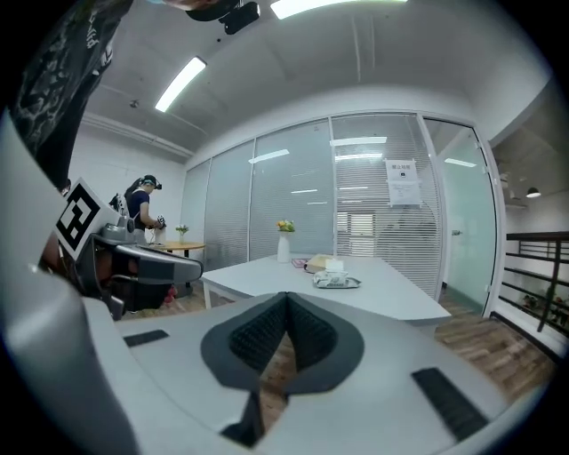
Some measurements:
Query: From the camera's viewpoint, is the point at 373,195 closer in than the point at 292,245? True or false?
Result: true
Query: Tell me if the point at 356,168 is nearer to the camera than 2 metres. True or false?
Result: true
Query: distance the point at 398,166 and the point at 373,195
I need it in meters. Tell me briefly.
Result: Best guess: 0.41 metres.
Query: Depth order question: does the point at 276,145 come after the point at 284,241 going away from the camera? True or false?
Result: true
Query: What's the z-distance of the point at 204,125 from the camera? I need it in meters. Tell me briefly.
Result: 2.57 metres from the camera.
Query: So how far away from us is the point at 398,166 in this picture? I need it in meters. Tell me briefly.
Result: About 1.04 metres.
